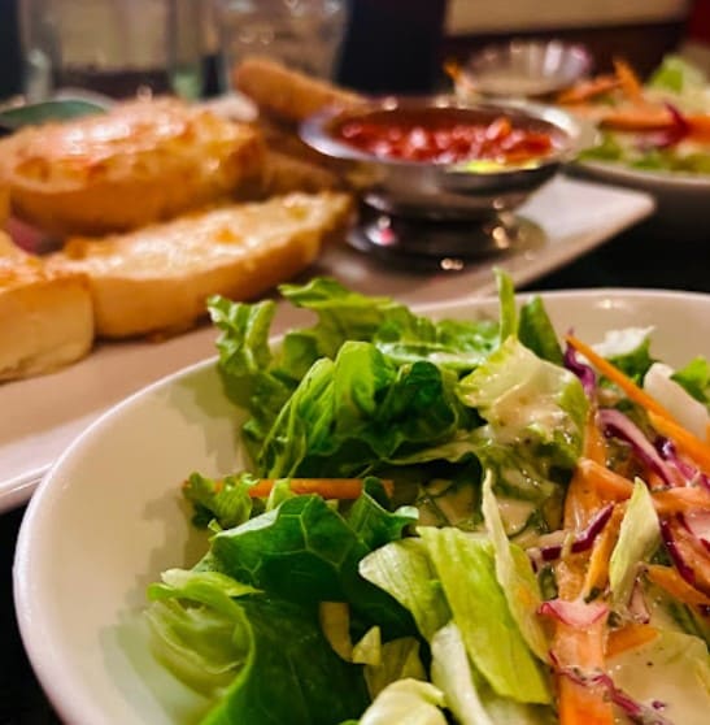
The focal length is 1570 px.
Given 800 millimeters, is the shredded red cabbage near x=576, y=541 nearer the camera than that? Answer yes or no.
Yes
Guess how far the blurred metal dish near x=445, y=177 is from the lens. A rough figure will do.
The depth is 509 millimeters.
Of the shredded carrot near x=318, y=487 and the toasted bread near x=201, y=260, which is a longer way from the camera?
Probably the toasted bread.
Depth reading at the surface at x=56, y=235? A rough figure will do.
533 millimeters, roughly.
What's the z-distance of the surface at x=12, y=269 from the camera? A rough figure will do.
Around 452 millimeters.
